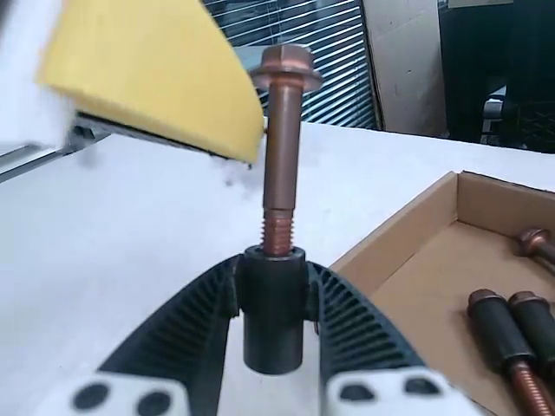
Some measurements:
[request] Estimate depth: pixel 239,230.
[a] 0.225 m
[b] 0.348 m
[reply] [b] 0.348 m
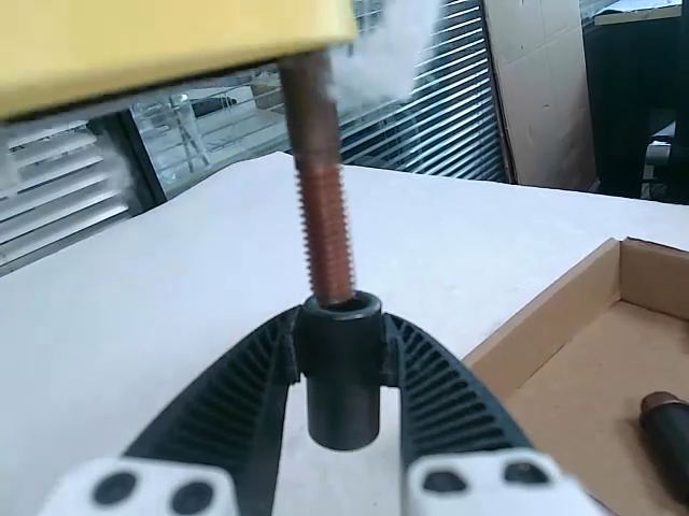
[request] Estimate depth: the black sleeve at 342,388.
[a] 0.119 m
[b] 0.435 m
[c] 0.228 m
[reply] [a] 0.119 m
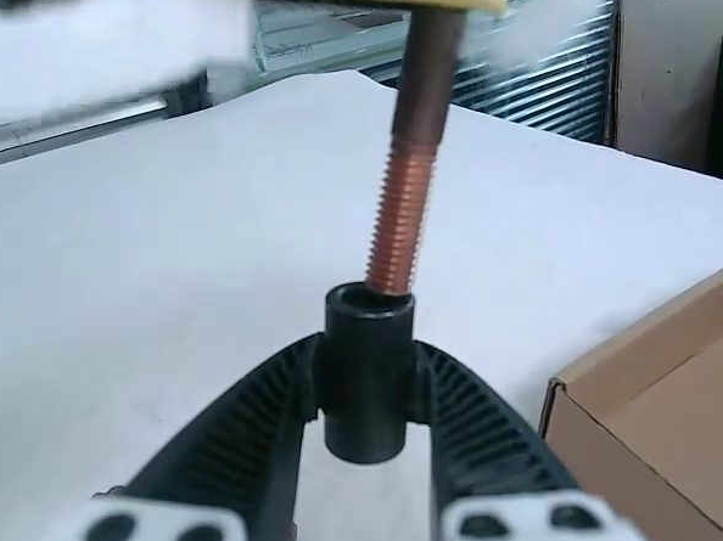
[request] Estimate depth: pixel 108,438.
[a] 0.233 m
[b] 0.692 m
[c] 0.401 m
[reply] [a] 0.233 m
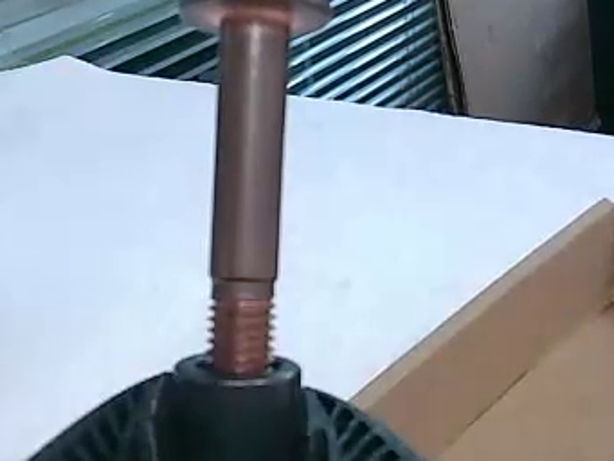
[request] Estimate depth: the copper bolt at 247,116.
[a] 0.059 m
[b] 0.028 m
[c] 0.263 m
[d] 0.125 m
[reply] [d] 0.125 m
